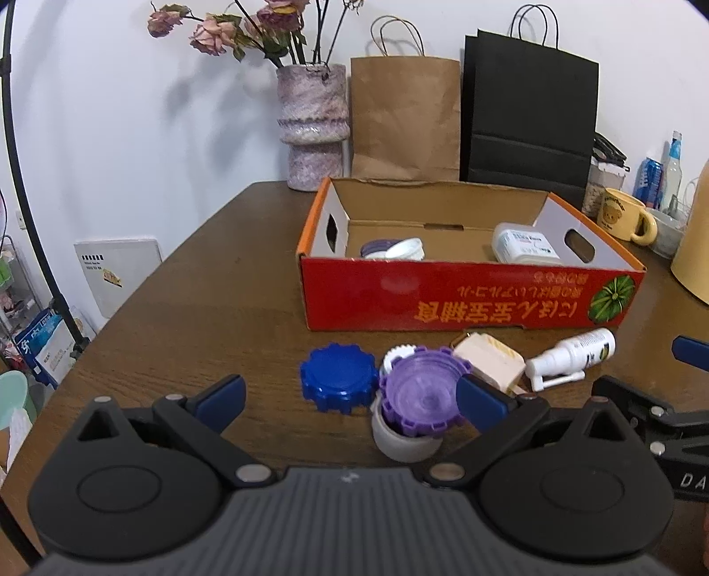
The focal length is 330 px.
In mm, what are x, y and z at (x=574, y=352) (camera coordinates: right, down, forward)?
(174, 45, 215)

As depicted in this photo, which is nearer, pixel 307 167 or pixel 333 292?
pixel 333 292

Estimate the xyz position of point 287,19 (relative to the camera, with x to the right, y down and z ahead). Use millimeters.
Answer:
(-98, -419, 363)

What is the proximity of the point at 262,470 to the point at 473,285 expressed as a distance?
22.2cm

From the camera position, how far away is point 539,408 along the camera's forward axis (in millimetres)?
85

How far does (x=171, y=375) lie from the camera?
23.6 cm

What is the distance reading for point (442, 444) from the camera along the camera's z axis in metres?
0.190

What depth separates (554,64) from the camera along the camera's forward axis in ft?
1.334

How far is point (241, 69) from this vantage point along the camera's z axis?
0.574 metres

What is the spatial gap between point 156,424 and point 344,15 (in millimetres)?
732

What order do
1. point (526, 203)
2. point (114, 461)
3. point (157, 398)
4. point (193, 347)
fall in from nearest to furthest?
point (114, 461), point (157, 398), point (193, 347), point (526, 203)

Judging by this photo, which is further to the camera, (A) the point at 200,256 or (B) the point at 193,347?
(A) the point at 200,256

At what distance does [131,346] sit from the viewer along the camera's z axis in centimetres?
26.0

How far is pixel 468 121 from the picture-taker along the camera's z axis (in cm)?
52.8

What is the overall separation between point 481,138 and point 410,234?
0.842 ft

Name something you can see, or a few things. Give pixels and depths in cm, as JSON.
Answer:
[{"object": "brown bench", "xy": [213, 310], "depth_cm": 30.6}, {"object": "cream box", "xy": [485, 363], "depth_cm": 19.2}, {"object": "purple ridged lid", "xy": [423, 395], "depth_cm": 17.2}, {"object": "blue ridged lid", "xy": [338, 376], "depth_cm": 21.7}, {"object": "white pill bottle", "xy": [524, 243], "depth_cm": 32.8}, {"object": "red cardboard box", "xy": [465, 296], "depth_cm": 25.3}]

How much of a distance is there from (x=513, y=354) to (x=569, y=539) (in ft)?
0.587

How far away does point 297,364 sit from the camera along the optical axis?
25.1 centimetres
